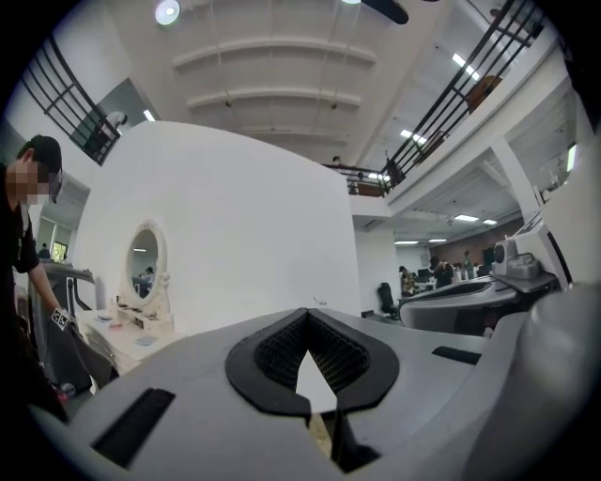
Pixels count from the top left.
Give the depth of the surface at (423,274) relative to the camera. Roughly 4509 mm.
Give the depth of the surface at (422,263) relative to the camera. Roughly 4752 mm.
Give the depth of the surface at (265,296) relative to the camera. Roughly 847 mm.
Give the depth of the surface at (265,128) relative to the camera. Roughly 3938 mm.
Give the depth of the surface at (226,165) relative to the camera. Roughly 1051 mm.
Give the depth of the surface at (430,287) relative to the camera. Roughly 4219 mm.
